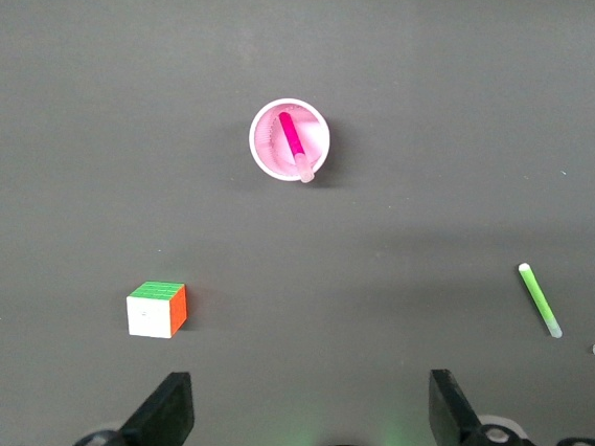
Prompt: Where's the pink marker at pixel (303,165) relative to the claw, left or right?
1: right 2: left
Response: 2

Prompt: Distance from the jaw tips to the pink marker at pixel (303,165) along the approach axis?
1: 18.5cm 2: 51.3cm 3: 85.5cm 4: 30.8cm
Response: 4

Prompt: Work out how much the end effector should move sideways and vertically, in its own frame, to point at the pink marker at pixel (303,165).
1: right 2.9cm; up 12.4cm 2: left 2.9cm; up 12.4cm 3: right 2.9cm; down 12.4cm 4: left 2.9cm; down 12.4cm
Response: 2

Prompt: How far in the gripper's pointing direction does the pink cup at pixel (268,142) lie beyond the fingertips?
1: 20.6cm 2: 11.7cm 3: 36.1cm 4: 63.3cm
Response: 3

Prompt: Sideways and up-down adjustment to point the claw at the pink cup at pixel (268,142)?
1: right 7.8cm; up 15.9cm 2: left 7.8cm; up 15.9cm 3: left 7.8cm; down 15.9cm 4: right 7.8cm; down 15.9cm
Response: 2

